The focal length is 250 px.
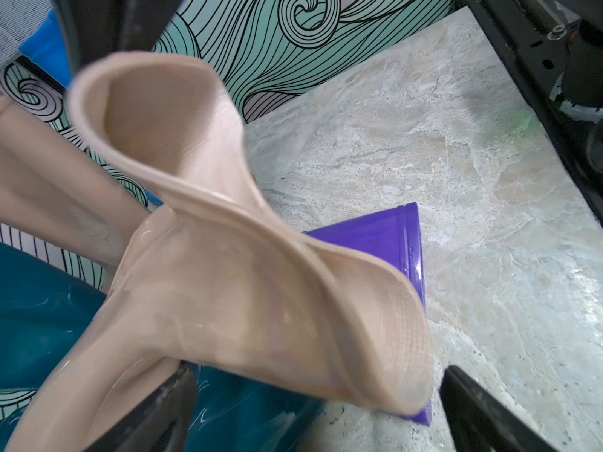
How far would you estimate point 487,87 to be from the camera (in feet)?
0.932

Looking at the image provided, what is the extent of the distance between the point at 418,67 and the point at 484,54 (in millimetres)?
82

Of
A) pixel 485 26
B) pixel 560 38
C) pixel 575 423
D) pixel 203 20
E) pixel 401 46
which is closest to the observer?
pixel 575 423

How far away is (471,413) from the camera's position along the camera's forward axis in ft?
0.234

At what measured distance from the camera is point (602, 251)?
0.173m

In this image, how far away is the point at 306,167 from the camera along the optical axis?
15.60 inches

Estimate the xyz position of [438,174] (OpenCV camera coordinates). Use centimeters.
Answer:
(15.2, -5.3, 27.0)

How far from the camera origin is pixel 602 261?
0.559ft

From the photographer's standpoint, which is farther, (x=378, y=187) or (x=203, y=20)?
(x=203, y=20)

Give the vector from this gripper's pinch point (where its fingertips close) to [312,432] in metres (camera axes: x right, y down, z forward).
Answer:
(0.004, 0.122, 0.132)

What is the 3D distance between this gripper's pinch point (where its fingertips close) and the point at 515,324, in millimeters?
181

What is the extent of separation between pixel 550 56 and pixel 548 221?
0.175 metres

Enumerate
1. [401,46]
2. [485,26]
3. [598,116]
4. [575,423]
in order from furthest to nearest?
1. [401,46]
2. [485,26]
3. [598,116]
4. [575,423]

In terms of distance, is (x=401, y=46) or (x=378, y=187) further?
(x=401, y=46)

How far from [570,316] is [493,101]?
0.716ft

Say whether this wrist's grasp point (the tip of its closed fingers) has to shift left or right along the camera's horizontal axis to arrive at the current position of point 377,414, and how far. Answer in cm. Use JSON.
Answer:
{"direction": "right", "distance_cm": 5.7}

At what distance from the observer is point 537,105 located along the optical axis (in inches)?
9.49

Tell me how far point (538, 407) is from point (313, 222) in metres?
0.258

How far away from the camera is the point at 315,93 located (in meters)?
0.474

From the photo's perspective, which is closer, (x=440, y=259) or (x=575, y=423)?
(x=575, y=423)

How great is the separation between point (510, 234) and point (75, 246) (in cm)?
49.9

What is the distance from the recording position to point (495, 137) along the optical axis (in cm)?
25.3

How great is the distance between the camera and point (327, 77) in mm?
537

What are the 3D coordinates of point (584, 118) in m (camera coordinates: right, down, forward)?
(0.243, -0.087, 0.203)

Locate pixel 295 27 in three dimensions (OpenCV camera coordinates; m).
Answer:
(-0.009, -0.342, 0.476)

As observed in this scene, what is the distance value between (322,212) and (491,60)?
0.883ft

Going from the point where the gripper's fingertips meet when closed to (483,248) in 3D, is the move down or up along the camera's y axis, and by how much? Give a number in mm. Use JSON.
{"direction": "up", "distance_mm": 33}
